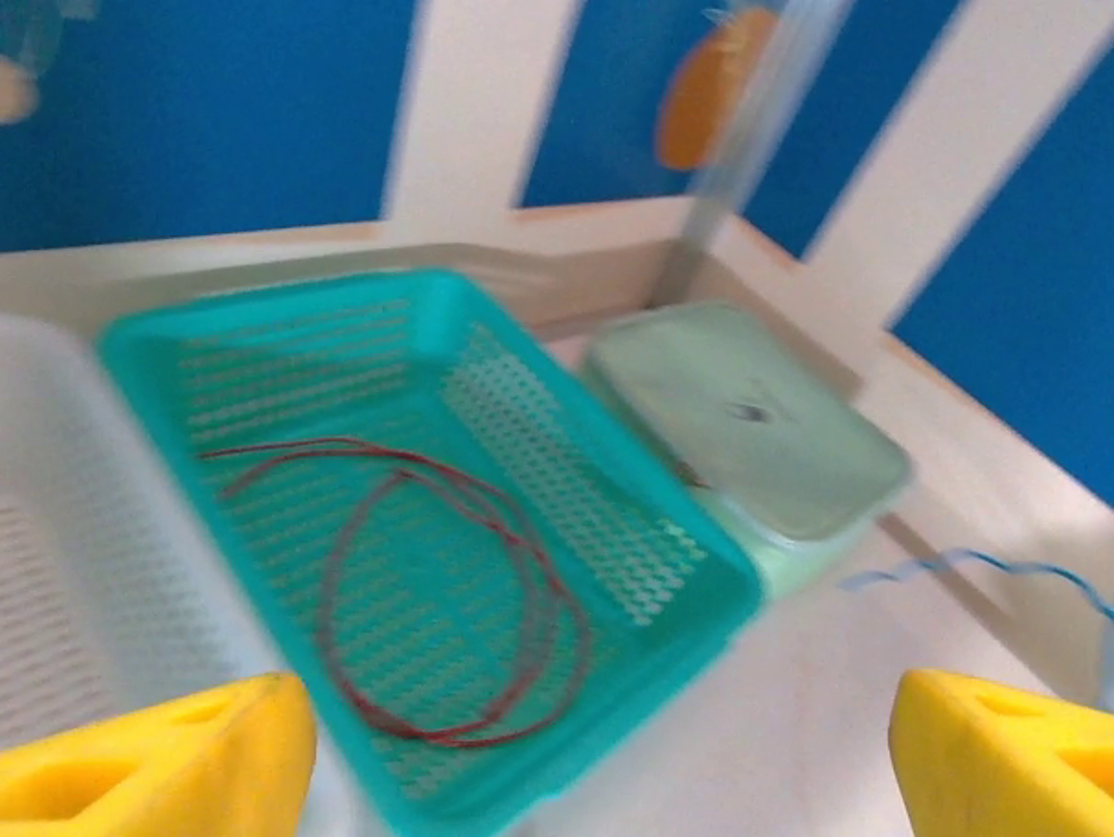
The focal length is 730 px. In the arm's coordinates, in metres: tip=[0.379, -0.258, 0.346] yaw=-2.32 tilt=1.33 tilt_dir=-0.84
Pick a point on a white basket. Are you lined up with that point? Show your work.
White basket: at (124, 615)
Going straight down, the gripper lands: below the picture
Gap right in the picture ≈ -0.156 m
Gap up in the picture ≈ 0.172 m
Picture right, in the arm's axes = (cos(yaw), sin(yaw)) = (cos(-2.32), sin(-2.32)) = (-0.681, -0.732)
Picture up, in the arm's axes = (-sin(yaw), cos(yaw)) = (0.732, -0.681)
Move = gap right × picture right + gap up × picture up = -0.156 × (-0.681, -0.732) + 0.172 × (0.732, -0.681) = (0.232, -0.003) m
Target = tip + move = (0.379, -0.258) + (0.232, -0.003) = (0.611, -0.261) m
Distance to move = √(0.232² + (-0.003)²) = 0.232 m
Lined up (within 0.02 m)? 0.232 ≥ 0.02, so no
